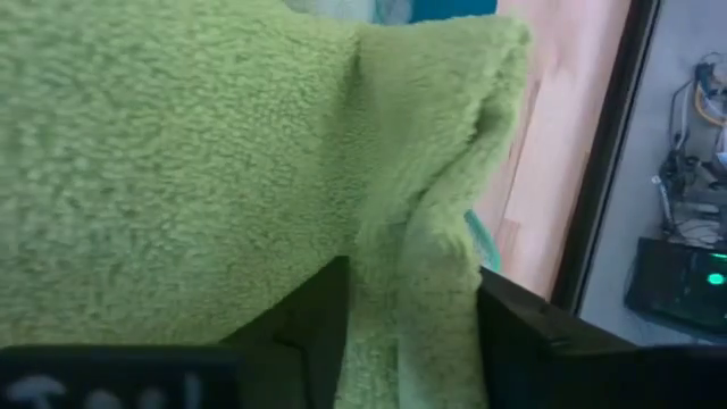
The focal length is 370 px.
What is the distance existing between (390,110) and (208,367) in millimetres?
82

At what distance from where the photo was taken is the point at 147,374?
0.04m

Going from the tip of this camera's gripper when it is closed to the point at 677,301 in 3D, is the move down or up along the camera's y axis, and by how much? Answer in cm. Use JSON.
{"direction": "down", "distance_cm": 52.7}

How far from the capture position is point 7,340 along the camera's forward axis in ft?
0.26

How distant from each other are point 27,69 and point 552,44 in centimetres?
32.9

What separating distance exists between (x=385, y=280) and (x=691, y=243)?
9.829 feet

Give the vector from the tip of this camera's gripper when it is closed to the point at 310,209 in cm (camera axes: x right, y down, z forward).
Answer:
(-2.7, -1.8, 0.0)

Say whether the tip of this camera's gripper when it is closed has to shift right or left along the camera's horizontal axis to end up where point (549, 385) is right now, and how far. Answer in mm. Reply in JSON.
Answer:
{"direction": "right", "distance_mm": 19}

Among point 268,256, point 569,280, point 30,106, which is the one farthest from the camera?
point 569,280

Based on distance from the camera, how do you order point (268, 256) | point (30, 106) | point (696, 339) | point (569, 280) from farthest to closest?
point (696, 339) → point (569, 280) → point (268, 256) → point (30, 106)

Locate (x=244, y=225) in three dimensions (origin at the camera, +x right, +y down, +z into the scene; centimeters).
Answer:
(-3.4, 0.5, 10.1)

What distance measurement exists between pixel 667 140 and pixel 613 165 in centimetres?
264.9

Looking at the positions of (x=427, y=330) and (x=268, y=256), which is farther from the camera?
(x=268, y=256)

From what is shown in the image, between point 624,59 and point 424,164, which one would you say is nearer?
point 424,164

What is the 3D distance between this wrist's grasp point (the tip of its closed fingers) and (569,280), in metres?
0.29

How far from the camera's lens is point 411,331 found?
88mm

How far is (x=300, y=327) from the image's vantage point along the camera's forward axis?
64 millimetres

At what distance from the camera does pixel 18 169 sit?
0.07 metres

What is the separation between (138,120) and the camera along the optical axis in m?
0.09

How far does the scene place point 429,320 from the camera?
83 millimetres

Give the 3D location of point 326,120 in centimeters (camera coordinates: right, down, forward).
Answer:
(-1.2, -2.5, 10.9)

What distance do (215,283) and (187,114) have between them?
4.4cm

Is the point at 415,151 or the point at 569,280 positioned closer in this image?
the point at 415,151

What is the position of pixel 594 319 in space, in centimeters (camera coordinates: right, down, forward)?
(132.0, 65.8, 212.8)

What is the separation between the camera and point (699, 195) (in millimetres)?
2546

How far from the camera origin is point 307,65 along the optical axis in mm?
103
